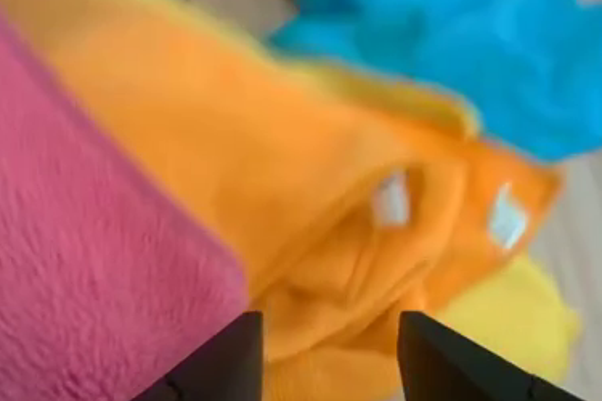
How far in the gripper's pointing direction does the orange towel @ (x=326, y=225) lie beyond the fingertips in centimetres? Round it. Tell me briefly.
Approx. 8 cm.
